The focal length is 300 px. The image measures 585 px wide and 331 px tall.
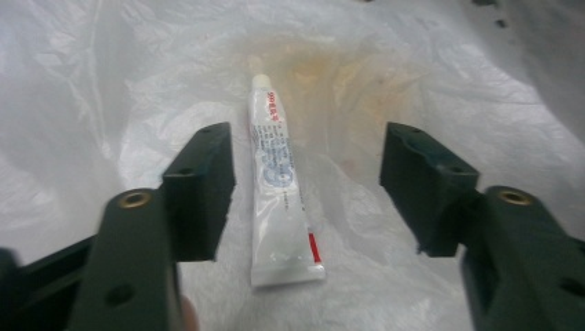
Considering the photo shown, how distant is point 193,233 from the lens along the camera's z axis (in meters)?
0.082

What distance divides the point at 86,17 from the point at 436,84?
27.3cm

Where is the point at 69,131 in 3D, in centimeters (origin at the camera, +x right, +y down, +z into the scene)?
(-12.4, -1.9, 16.5)

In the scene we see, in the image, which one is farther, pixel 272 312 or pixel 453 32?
pixel 453 32

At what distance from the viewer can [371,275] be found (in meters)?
0.146

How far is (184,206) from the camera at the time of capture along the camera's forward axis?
0.079 meters

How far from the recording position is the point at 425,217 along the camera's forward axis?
0.086 m

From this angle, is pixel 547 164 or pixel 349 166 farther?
pixel 547 164

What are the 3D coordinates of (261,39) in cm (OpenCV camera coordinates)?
(-2.6, -10.6, 24.9)

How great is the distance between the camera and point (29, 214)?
137 mm

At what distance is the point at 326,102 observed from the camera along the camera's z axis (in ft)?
0.703

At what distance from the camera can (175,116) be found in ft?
0.607

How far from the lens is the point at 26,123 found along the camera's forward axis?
164 millimetres

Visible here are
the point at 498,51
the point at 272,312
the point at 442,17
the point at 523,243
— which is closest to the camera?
the point at 523,243

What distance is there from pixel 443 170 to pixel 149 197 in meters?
0.077

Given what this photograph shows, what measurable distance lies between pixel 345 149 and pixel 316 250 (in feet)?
0.234

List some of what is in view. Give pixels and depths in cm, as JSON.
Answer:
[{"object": "plastic bag", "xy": [427, 76], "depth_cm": 24.5}, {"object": "tube", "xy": [279, 186], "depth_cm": 15.6}]

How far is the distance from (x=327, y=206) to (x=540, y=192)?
14.3cm
